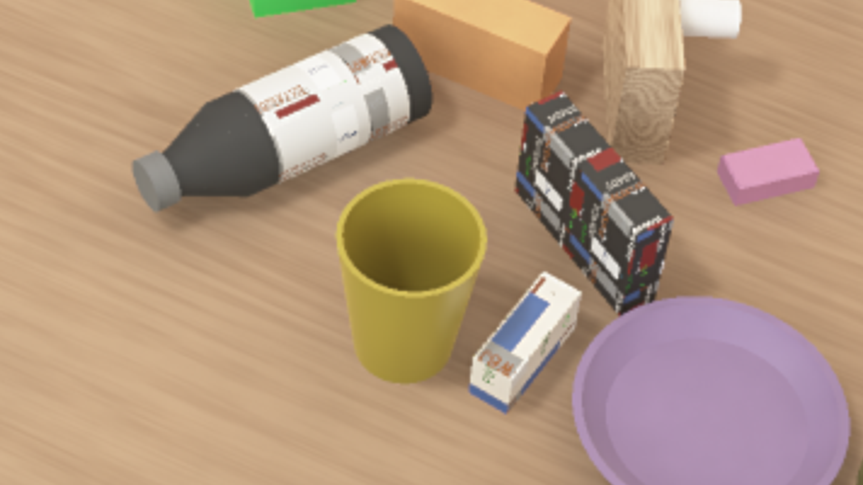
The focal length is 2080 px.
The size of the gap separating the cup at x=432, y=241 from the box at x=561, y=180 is 2.9 inches.
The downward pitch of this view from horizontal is 52°.
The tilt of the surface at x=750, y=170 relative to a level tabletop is 2°.
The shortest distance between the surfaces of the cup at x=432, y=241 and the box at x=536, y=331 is 0.6 inches.
